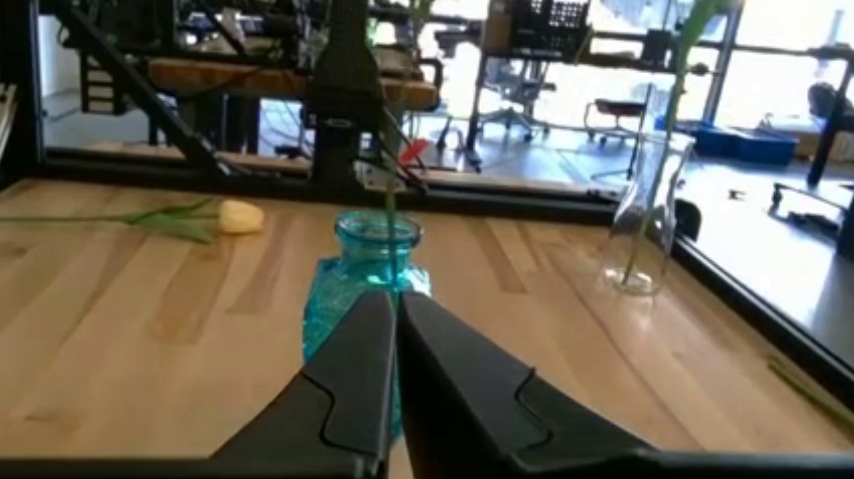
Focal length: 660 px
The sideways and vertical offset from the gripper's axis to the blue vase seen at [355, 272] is 0.005 m left and 0.093 m down.
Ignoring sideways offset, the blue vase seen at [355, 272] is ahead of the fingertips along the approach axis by 0.212 m.
